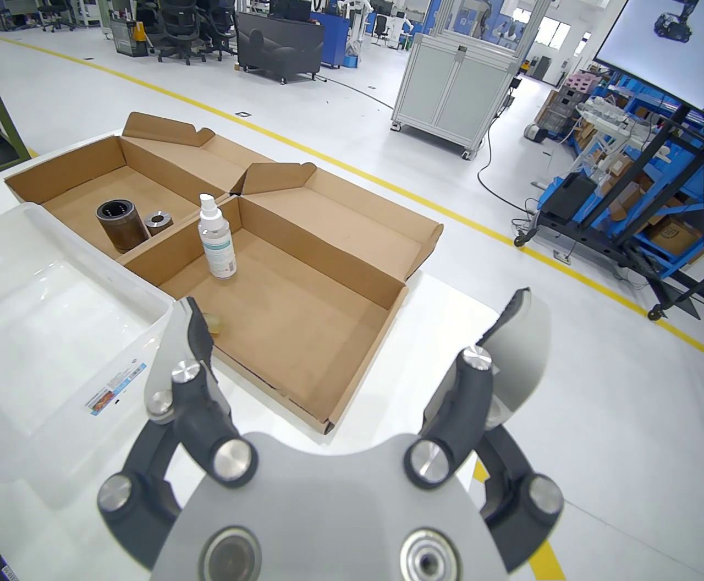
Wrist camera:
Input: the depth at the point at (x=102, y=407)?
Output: Somewhere near 9.3 in.
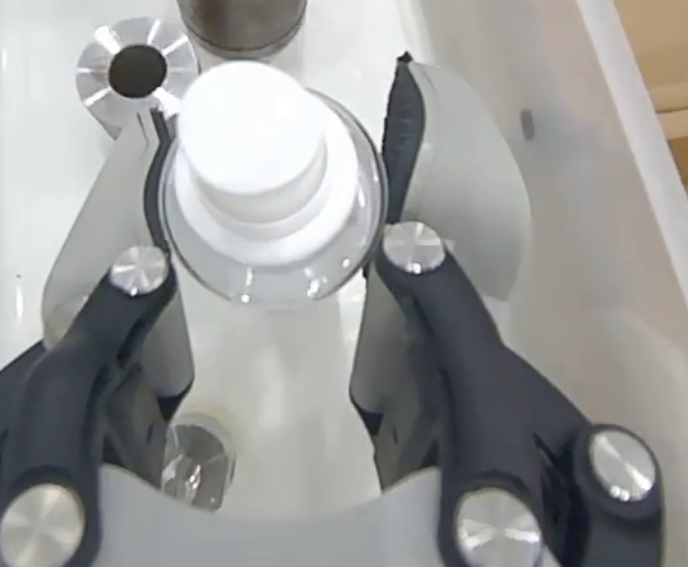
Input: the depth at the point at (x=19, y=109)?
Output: Somewhere near 8.4 in.
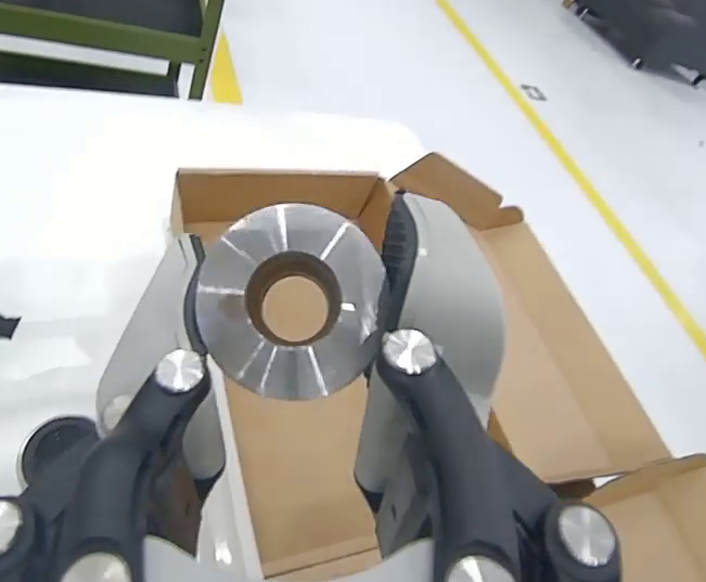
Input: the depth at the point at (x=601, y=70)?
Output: Somewhere near 107.8 in.
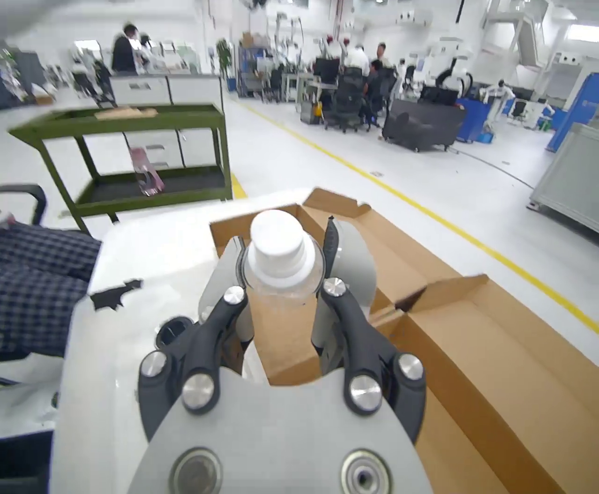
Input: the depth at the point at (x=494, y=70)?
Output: Somewhere near 137.5 in.
